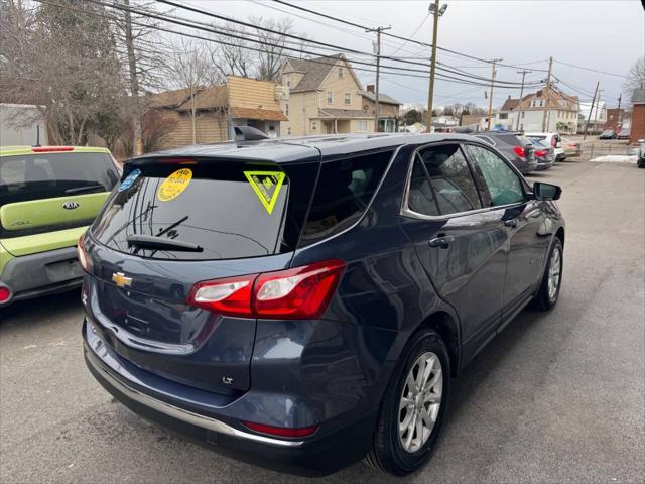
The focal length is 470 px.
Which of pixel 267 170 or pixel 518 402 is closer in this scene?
pixel 267 170

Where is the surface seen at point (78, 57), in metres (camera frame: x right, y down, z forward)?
(-8.22, -6.19, 15.87)

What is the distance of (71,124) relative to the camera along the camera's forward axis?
15.7 metres

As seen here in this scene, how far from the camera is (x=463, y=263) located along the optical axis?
274 cm

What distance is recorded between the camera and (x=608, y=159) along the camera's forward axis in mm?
27469

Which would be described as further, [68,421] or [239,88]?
[239,88]

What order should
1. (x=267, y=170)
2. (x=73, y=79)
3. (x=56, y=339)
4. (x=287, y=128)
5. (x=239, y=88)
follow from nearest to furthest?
(x=267, y=170) → (x=56, y=339) → (x=73, y=79) → (x=239, y=88) → (x=287, y=128)

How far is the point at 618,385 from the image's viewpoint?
3.33 metres

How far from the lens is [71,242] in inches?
175

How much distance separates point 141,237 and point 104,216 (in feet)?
1.97

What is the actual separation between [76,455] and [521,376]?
297cm

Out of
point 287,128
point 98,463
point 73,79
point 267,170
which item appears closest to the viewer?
point 267,170

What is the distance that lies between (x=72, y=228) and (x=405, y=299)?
3768mm

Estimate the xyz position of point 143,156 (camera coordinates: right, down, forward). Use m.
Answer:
(-0.97, -0.46, 2.57)

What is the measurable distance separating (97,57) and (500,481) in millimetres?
18870

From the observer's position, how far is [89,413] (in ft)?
10.0

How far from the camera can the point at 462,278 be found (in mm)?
2727

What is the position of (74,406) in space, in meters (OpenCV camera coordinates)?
(-1.65, 1.10, 3.14)

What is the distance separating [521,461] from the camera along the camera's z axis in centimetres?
256

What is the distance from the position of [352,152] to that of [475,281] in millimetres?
1243

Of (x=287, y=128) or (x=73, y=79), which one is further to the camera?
(x=287, y=128)

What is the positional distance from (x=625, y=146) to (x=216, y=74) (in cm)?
3541

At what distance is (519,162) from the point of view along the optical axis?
16.4 m
